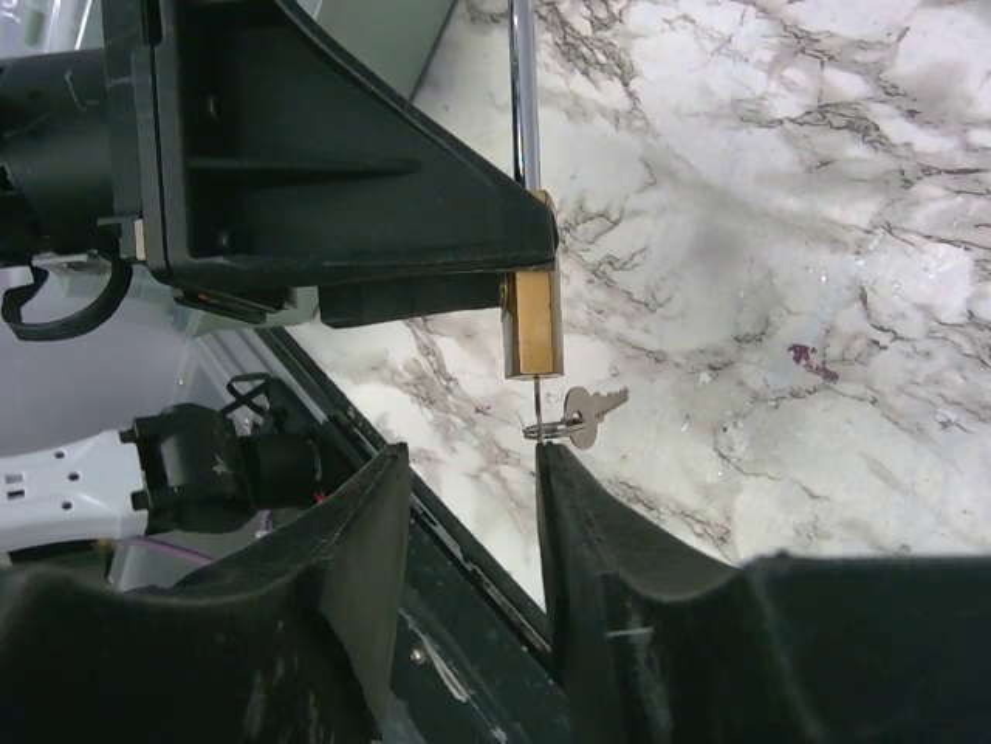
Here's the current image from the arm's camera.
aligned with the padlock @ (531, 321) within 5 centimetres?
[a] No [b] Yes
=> b
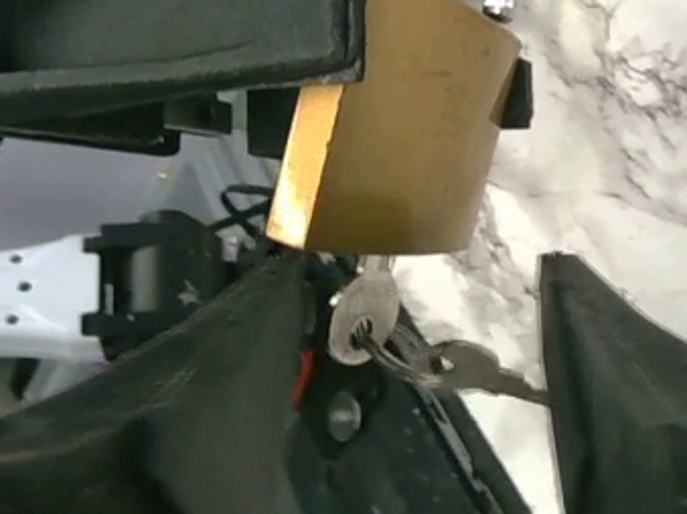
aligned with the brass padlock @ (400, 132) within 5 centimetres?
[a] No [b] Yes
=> b
